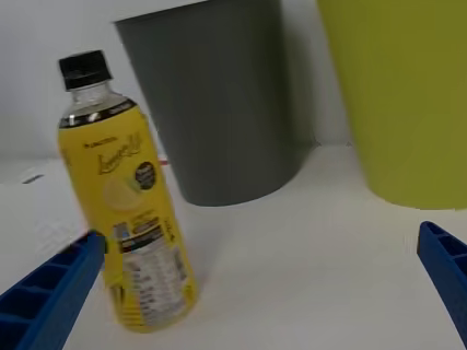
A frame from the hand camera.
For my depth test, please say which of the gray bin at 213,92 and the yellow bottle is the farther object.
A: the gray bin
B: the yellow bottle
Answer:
A
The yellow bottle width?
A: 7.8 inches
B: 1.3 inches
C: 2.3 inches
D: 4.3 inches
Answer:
C
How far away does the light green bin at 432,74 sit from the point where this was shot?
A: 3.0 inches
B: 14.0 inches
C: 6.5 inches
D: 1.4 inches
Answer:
B
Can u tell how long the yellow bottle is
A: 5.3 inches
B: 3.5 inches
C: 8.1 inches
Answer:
C
